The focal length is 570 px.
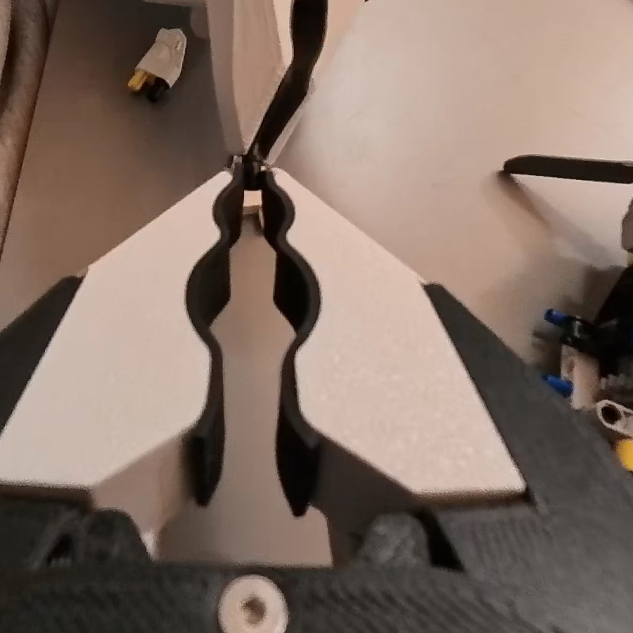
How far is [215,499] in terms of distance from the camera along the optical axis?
0.168 m

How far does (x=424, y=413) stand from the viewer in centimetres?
7.8

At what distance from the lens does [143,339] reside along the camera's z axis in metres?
0.082

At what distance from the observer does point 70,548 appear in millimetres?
62

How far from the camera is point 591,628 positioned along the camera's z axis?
6.1cm
